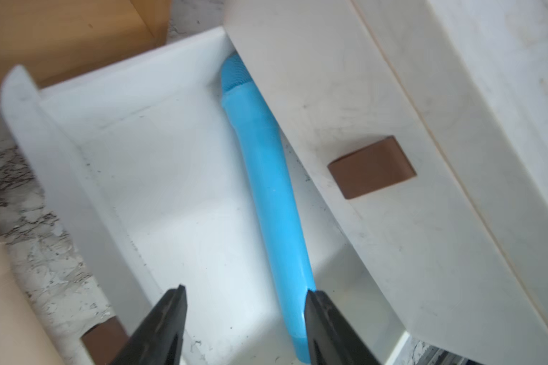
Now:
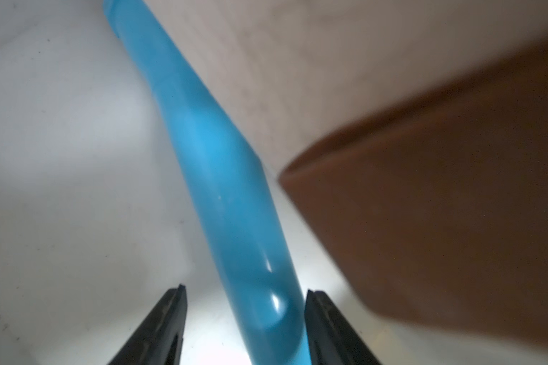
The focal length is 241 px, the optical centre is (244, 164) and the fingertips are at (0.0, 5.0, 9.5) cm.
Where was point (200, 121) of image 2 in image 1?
[264, 153]
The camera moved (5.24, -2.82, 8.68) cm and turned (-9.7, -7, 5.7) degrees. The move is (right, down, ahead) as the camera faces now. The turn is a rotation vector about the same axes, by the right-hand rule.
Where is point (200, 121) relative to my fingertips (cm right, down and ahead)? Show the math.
Match in image 1: (264, 153)
Lens distortion: small
With the camera's turn undone = (264, 153) rotated by (9.7, 7, -5.7) degrees = (292, 107)
Disparity in x = 292 - 200 = 92 px
Pixels from centre = 292 - 244 = 48 px
Depth = (focal length * move right - pixels from centre * move ahead) / disparity = (241 * 5.24 - 48 * 8.68) / 92 = (1262.84 - 416.64) / 92 = 846.2 / 92 = 9.2 cm
Right of the camera = (x - centre x) * depth / focal length = (200 - 244) * 9.2 / 241 = -1.7 cm
Down from the camera = (y - centre y) * depth / focal length = (121 - 164) * 9.2 / 241 = -1.6 cm
Offset = (right, down, depth) - fingertips = (-1.7, -1.6, 9.2) - (0.0, 5.0, 9.5) = (-1.7, -6.6, -0.3) cm
Between the fingers? no
